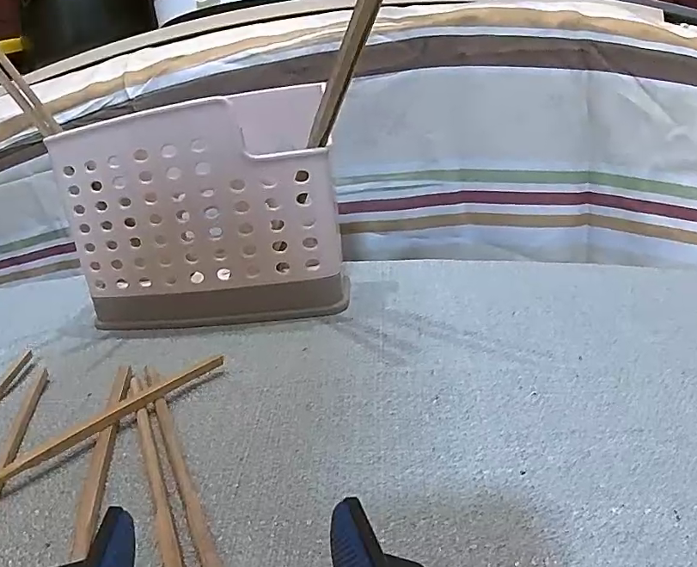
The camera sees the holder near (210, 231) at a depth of 319 mm.
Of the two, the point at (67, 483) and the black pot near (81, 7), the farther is the black pot near (81, 7).
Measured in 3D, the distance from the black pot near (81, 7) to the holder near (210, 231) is 575 mm.
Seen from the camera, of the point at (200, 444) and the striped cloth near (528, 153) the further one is the striped cloth near (528, 153).
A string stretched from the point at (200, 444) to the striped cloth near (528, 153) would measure 394 mm.
